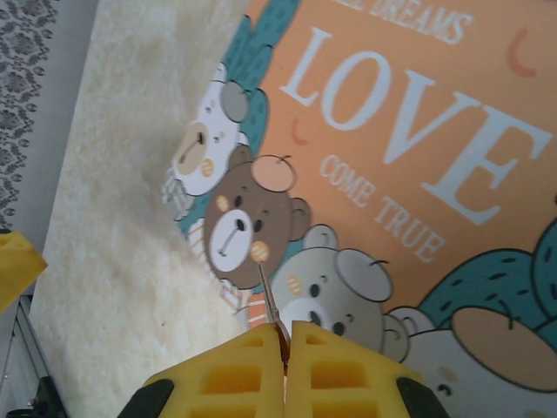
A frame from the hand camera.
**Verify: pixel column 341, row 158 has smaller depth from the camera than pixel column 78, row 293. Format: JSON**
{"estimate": true}

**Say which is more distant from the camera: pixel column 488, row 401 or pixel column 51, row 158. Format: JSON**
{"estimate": "pixel column 51, row 158"}

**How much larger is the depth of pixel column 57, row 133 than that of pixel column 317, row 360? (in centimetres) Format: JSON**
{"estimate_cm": 51.8}

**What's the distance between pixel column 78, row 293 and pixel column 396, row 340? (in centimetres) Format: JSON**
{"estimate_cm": 45.3}

